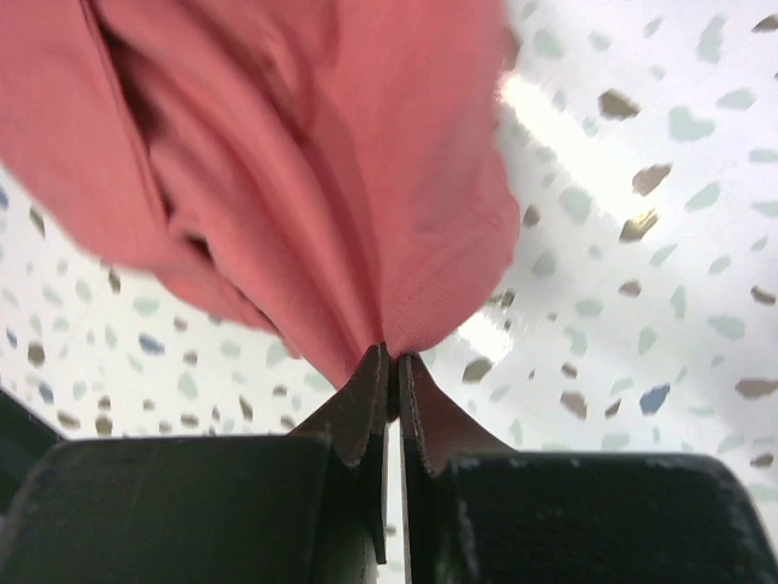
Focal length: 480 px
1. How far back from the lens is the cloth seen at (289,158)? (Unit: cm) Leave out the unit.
22.7
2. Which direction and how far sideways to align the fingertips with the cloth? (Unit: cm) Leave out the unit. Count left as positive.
+5.0
